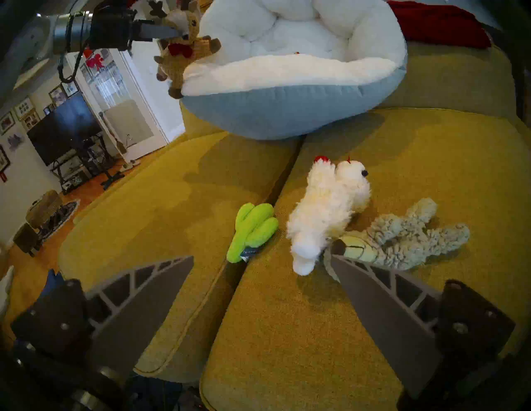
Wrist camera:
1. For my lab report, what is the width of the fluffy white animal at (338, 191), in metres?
Around 0.057 m.
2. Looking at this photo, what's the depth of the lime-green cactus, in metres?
Around 0.301 m.
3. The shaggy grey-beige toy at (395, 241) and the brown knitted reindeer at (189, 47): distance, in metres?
Around 0.472 m.
